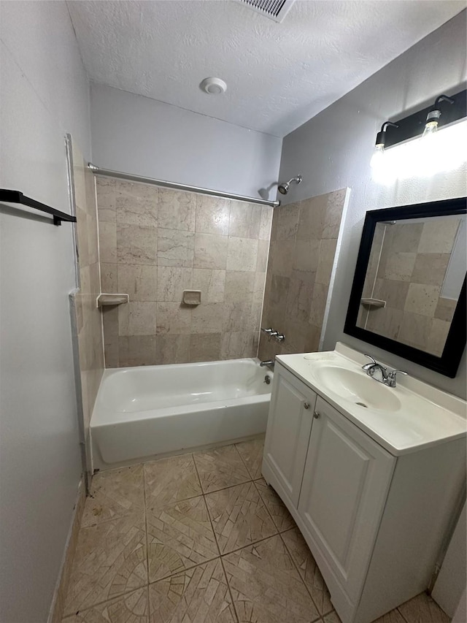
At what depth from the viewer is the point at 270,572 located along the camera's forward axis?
114 centimetres

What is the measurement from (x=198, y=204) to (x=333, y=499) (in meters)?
2.09

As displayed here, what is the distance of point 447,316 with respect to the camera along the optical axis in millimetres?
1031

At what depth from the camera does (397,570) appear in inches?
37.4

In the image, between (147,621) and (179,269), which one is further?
(179,269)

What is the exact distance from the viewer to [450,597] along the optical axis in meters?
1.00

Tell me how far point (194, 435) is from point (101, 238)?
1.62m

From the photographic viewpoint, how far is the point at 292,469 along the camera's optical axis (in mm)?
1286

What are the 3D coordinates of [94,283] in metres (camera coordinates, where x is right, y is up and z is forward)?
(-0.98, 0.20, 1.73)

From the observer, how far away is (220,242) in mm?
2178

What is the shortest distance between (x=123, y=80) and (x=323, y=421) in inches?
91.6

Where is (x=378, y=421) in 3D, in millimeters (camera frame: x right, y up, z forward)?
(535, -404, 902)

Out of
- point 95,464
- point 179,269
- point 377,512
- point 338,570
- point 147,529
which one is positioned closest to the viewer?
point 377,512

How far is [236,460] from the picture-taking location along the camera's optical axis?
68.7 inches

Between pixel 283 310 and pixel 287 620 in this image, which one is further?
pixel 283 310

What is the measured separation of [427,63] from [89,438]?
258 cm

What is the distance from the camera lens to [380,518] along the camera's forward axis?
0.82 meters

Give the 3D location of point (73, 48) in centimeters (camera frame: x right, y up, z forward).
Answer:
(-80, 132, 123)

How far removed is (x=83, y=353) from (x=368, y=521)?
1466 mm

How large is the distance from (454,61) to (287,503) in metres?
2.19

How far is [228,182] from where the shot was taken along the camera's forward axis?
2.09 meters

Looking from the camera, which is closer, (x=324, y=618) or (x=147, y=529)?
(x=324, y=618)

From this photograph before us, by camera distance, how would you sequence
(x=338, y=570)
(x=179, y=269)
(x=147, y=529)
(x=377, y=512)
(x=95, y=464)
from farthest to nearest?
(x=179, y=269), (x=95, y=464), (x=147, y=529), (x=338, y=570), (x=377, y=512)
